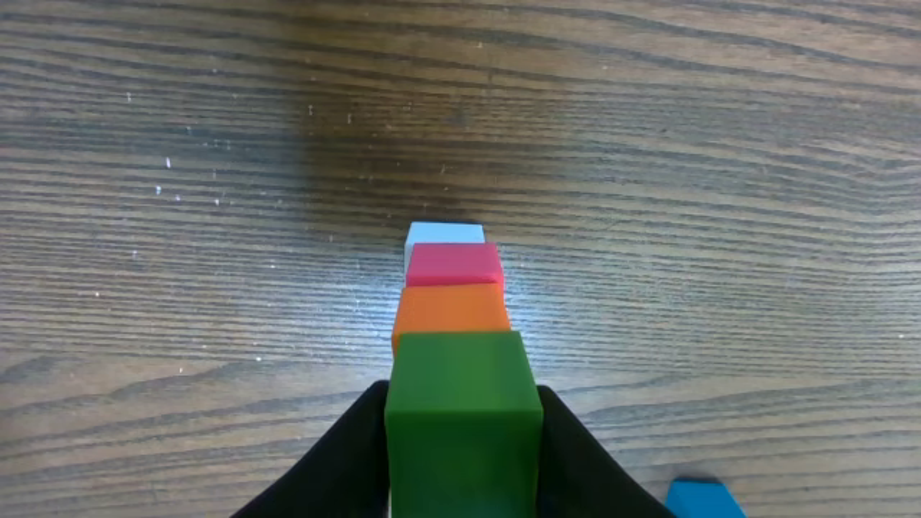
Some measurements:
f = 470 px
the blue cube at (705, 498) horizontal side vs hand: right
claw tip to the green cube at (464, 403) distance: 0.025 meters
finger-to-red cube at (456, 262) gap: 0.039 meters
distance from fingertips to the orange cube at (449, 308): 0.022 meters
the blue cube at (705, 498) range from camera: 0.207 meters
